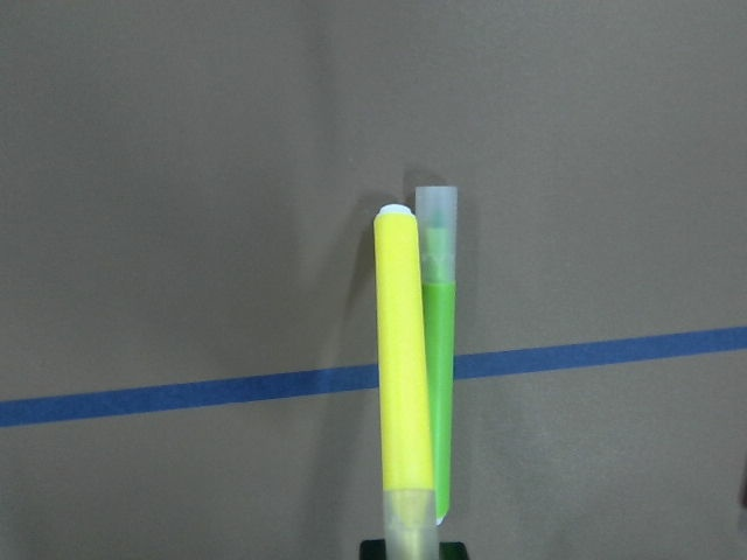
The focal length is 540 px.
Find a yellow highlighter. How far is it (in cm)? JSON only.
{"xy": [411, 536], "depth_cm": 13.9}
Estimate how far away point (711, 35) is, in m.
0.212
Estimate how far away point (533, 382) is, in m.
0.225
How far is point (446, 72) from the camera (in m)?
0.204
